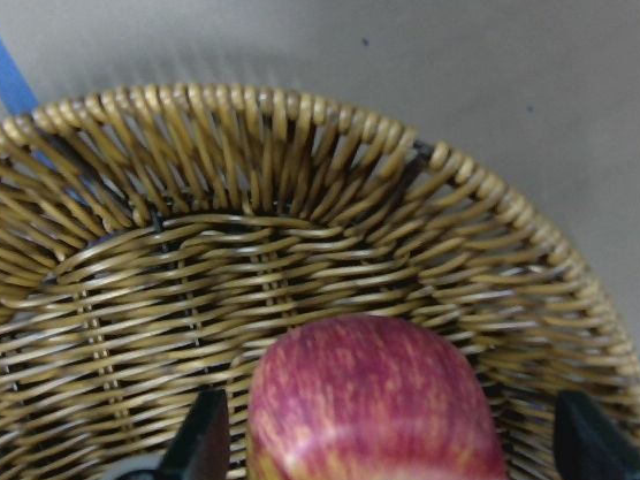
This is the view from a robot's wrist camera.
Question: Tell me if the spot at pixel (519, 93) is nearer to the camera than 40 cm.
Answer: yes

Question: Depth to the spot at pixel (132, 455), please. Report lengths in centimetres.
Answer: 20.0 cm

Question: Report the depth value at the spot at pixel (251, 200). Report lengths in centimetres.
Answer: 17.1 cm

Question: From where this photo was taken, how far away is the spot at pixel (531, 213), in centimetres?
Answer: 14.4 cm

